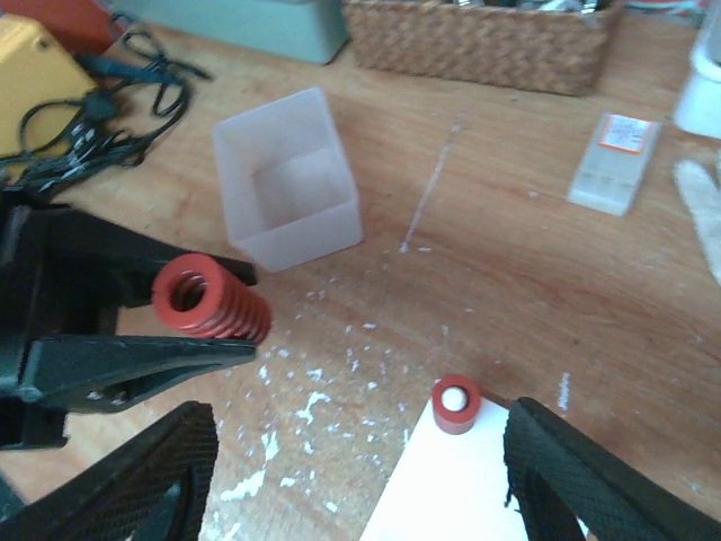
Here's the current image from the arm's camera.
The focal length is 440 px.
1. What depth does the camera see the surface at (327, 250) at? No need to be exact.
40 cm from the camera.
2. Seen from the camera, which is farther off, the surface at (479, 42) or the surface at (484, 433)?
The more distant is the surface at (479, 42).
3. Need depth of the surface at (279, 451) from the camera. No need to be exact.
34 cm or so.
4. farther from camera: the surface at (687, 195) or the surface at (180, 467)?
The surface at (687, 195).
5. How distant is the surface at (279, 451) from the surface at (484, 433)? No need to be exact.
roughly 15 cm
6. How far does the camera sit from the surface at (312, 97)? No need to be exact.
I'd estimate 41 cm.
